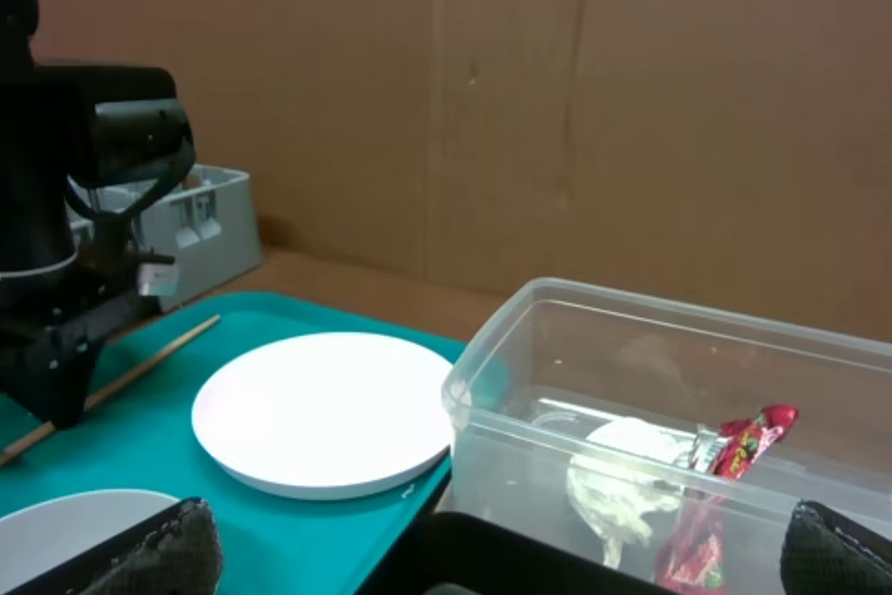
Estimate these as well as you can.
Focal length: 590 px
Seen from the gripper's frame, the fingertips reach the teal plastic tray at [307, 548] by moving 104 mm left, 174 mm down and 164 mm forward.
